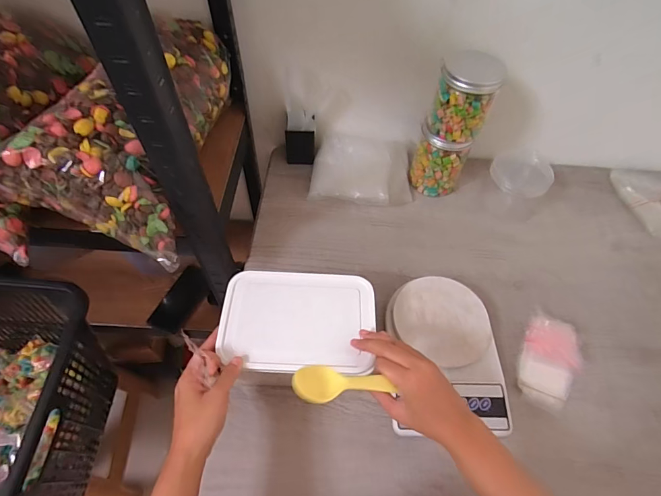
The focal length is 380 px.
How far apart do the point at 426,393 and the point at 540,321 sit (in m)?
0.275

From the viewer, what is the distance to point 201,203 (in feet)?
1.557

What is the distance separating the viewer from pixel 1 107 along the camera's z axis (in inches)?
18.70

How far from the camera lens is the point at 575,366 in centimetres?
51.2

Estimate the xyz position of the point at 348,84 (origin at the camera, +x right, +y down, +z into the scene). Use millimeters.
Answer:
(32, -297, 686)

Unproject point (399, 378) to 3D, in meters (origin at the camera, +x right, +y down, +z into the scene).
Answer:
(0.069, 0.129, 0.372)

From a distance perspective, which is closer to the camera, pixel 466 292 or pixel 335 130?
pixel 466 292

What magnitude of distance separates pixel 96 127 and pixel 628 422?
29.42 inches

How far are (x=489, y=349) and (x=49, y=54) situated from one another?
2.520ft

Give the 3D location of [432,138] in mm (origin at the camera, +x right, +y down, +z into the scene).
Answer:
(169, -182, 628)

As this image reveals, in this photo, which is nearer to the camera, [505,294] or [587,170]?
[505,294]

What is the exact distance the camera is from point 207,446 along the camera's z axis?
0.356 m

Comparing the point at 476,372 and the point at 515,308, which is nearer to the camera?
the point at 476,372

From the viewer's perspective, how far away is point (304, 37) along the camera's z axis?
2.098 ft

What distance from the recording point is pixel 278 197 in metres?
0.687

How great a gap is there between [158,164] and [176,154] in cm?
2.3

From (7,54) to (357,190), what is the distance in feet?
1.727

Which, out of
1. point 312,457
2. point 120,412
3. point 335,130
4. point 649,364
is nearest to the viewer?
point 312,457

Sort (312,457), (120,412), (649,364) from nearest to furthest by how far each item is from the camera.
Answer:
(312,457) → (649,364) → (120,412)

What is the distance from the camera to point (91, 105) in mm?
437

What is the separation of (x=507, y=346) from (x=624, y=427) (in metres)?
0.164

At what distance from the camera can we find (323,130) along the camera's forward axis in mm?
731

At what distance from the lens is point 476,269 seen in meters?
0.623
